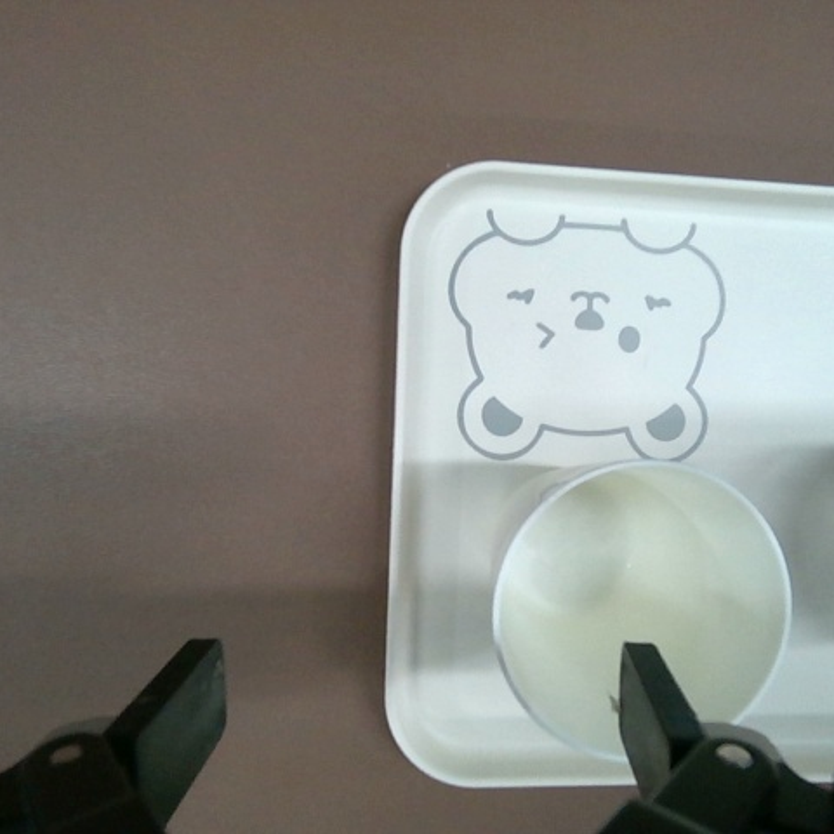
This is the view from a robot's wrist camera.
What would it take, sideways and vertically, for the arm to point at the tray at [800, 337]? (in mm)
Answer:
138mm to the right, then 87mm up
